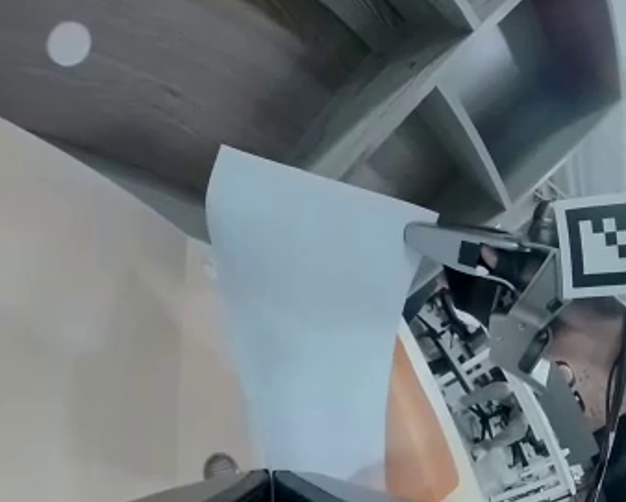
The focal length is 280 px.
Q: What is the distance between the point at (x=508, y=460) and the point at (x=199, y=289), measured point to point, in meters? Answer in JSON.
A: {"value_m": 4.121}
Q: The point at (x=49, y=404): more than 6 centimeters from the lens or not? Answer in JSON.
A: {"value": true}
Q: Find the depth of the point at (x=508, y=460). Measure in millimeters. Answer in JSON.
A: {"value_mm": 2482}
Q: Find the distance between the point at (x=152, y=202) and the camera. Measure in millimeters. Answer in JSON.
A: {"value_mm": 296}
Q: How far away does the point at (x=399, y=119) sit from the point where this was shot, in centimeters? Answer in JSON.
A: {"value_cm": 27.6}
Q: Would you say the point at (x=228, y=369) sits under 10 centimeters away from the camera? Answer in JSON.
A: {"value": false}
